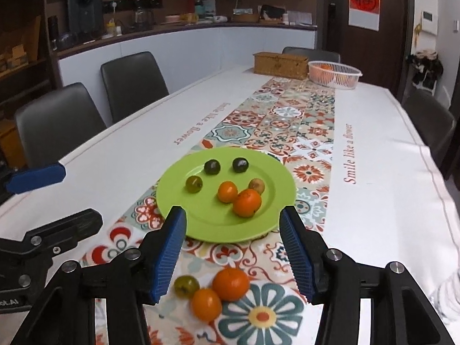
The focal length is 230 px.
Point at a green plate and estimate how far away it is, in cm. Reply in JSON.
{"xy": [212, 220], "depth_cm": 30.9}
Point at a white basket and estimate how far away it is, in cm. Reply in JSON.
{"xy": [326, 73], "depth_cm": 88.8}
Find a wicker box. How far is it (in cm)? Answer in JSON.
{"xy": [293, 66], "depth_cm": 97.6}
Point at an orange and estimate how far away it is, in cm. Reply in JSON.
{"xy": [230, 283], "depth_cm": 20.2}
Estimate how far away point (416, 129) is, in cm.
56.6
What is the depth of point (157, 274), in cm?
7.1
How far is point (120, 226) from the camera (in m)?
0.30
